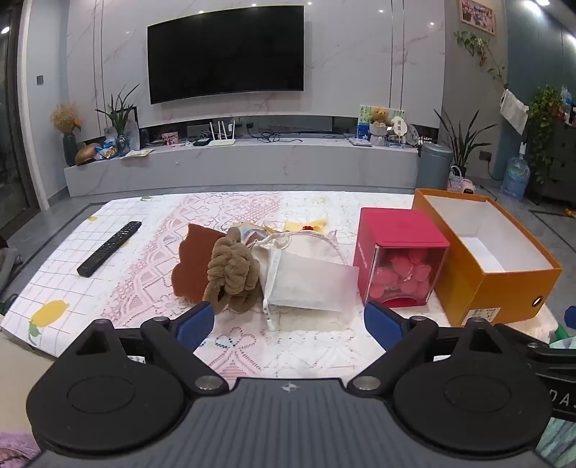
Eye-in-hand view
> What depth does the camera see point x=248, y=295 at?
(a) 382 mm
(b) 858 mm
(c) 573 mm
a
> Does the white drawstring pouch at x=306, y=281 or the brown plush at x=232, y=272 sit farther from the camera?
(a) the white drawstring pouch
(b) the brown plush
a
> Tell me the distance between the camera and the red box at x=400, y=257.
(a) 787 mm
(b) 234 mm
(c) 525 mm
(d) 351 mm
d
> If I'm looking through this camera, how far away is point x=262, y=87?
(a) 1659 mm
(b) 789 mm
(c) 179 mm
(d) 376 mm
a
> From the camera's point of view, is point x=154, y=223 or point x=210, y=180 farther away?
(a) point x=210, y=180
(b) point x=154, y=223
a
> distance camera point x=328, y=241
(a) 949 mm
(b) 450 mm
b
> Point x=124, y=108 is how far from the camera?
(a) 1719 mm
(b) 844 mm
a
